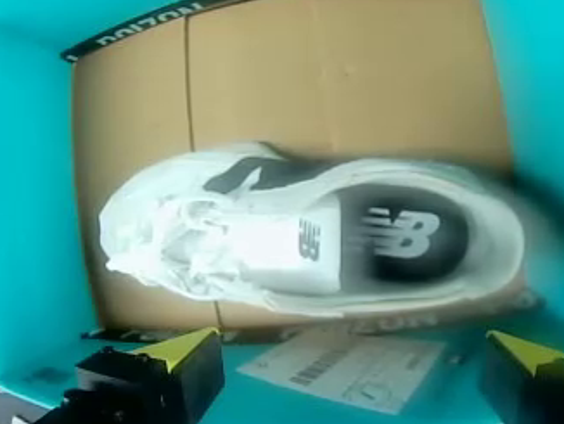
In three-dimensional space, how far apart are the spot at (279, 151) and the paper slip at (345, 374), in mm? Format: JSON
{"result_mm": 168}

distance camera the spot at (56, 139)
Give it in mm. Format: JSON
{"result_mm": 301}

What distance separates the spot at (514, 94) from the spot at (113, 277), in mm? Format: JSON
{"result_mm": 374}

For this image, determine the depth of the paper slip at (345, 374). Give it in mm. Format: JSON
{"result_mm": 186}

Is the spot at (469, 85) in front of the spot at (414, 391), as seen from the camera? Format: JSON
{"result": false}

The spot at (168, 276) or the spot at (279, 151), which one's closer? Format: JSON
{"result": "spot at (168, 276)"}

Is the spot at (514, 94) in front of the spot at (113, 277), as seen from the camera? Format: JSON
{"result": true}

